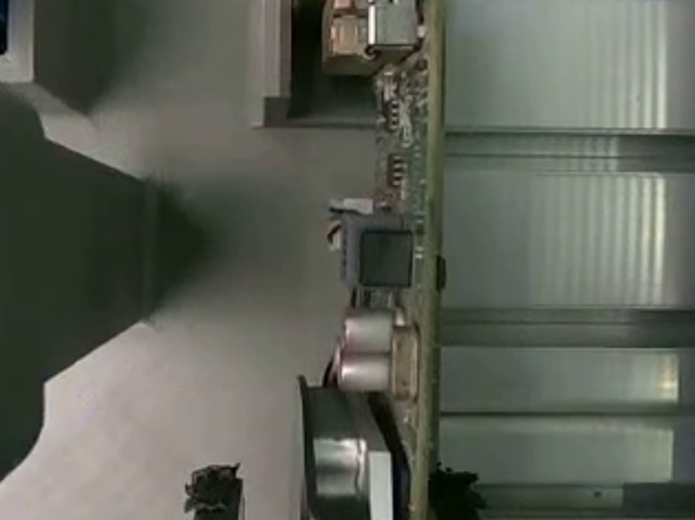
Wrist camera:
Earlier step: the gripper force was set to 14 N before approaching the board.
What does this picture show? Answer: It shows a green circuit board seen nearly edge-on, standing between a plain grey surface and ribbed metal panels.
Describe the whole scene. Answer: A circuit board runs upright through the picture, with metal and dark components sticking out from its left side. To its left is a plain grey surface with a large dark shape at the edge, and to its right are shiny metal panels with grooves between them. Dark, rough-looking tips poke in at the bottom on either side of the board.
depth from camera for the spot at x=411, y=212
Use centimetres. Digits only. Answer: 11.8
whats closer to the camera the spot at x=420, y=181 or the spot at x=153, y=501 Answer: spot at x=420, y=181
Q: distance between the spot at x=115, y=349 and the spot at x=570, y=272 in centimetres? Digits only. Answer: 10.4
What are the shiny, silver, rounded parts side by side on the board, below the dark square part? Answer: They look like metal cylindrical components, probably capacitors, mounted on the circuit board.
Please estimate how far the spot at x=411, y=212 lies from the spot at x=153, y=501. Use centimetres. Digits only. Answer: 10.8
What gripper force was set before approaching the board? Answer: 14 N
